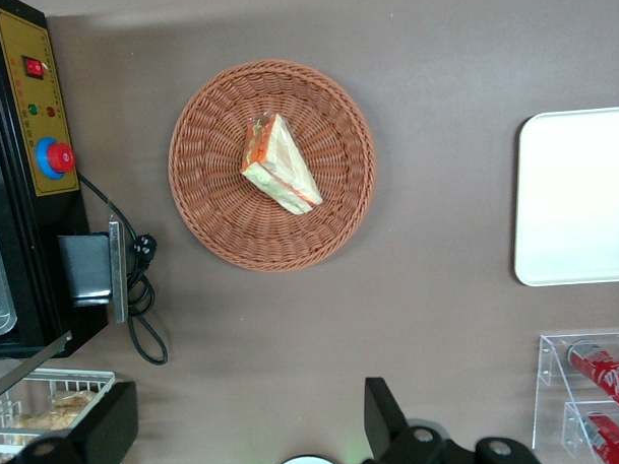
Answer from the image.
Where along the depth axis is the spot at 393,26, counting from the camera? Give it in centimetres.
56.1

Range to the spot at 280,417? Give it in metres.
0.691

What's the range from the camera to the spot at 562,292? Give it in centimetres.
63.1

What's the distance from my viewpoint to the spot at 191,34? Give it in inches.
22.4

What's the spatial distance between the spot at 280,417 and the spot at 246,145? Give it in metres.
0.475

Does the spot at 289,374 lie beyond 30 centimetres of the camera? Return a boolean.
True

